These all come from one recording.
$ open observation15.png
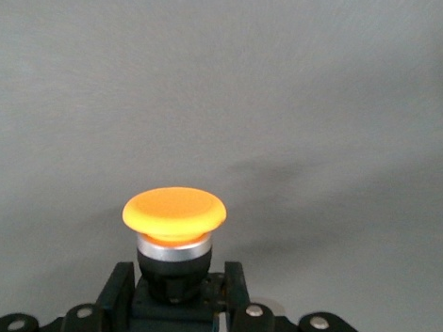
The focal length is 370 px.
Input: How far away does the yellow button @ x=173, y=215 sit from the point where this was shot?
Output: 0.128 metres.
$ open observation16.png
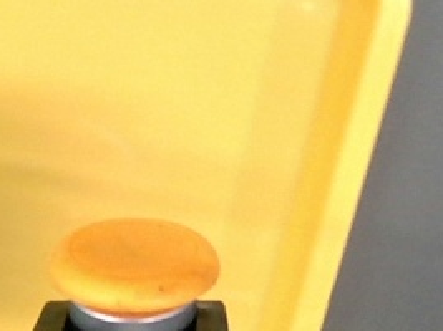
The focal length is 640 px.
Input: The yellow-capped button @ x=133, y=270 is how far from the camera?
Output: 0.138 metres.
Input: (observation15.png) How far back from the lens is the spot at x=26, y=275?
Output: 0.235 metres.
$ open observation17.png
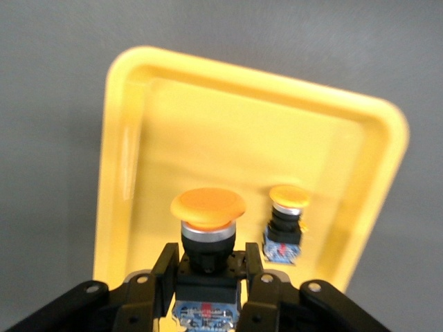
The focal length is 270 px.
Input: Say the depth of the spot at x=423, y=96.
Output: 0.247 metres.
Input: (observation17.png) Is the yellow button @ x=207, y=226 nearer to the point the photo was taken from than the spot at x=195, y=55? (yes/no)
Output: Yes.
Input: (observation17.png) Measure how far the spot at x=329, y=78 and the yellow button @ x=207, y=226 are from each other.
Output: 0.195 metres.
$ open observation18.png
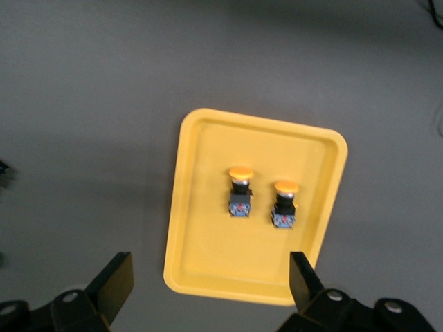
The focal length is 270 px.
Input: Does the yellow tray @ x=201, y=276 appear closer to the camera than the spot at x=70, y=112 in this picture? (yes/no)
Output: No.
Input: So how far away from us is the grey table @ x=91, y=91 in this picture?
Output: 0.424 metres.
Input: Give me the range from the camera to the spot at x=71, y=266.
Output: 0.503 metres.
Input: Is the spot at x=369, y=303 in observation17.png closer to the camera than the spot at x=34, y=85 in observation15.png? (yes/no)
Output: No.
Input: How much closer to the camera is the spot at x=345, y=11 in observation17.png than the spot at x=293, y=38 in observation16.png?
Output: 0.082 metres.
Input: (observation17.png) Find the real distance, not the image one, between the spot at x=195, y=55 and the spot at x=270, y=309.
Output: 0.226 metres.
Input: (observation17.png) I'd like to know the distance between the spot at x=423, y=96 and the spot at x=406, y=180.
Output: 0.083 metres.
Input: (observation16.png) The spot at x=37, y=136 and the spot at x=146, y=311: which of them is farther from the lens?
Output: The spot at x=37, y=136.
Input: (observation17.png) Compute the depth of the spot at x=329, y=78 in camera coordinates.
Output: 0.248 metres.
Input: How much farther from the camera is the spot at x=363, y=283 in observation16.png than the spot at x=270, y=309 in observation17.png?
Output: 0.269 metres.
